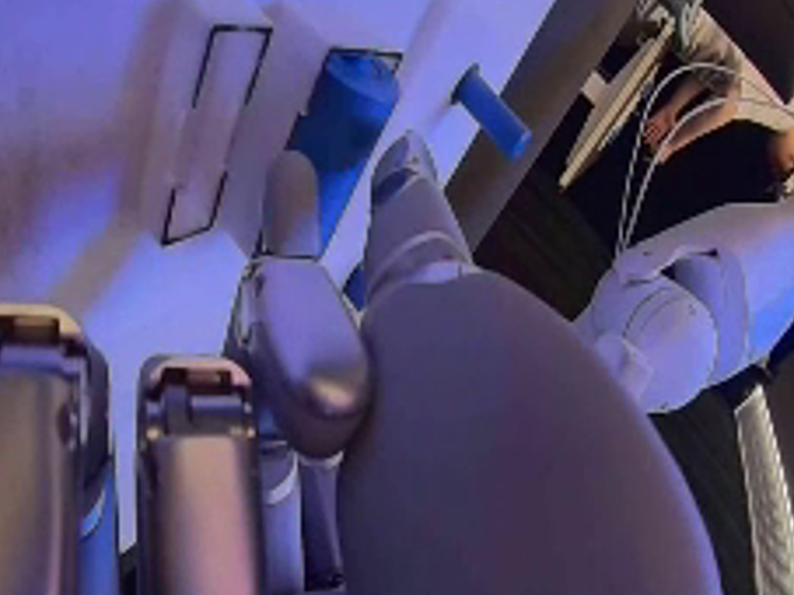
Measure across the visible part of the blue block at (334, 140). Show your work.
True span ≈ 2.2 cm
Opposite edges: (294, 122), (367, 156)
Apparent span = √((367 - 294)² + (156 - 122)²) = 81 px
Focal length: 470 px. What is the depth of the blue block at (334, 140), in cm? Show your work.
Distance from the camera = focal length · true span / apparent span = 470 · 2.2 / 81 = 12.8 cm
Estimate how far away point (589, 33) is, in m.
0.42
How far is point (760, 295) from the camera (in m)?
0.31
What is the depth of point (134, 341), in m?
0.16
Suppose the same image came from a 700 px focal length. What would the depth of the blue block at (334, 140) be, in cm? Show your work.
Distance from the camera = focal length · true span / apparent span = 700 · 2.2 / 81 = 19.0 cm
